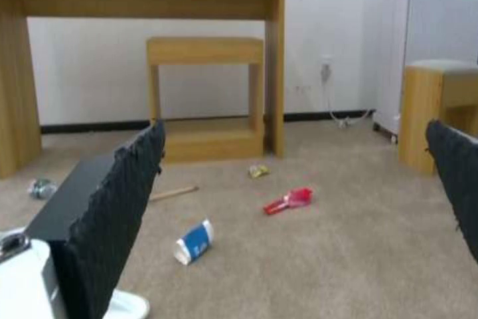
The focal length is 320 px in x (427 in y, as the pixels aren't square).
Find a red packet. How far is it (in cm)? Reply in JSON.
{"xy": [298, 198], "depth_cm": 131.8}
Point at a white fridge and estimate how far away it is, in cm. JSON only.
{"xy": [431, 20], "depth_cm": 190.6}
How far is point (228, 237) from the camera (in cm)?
112.1
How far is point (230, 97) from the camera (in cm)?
229.6
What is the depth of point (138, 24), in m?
2.110
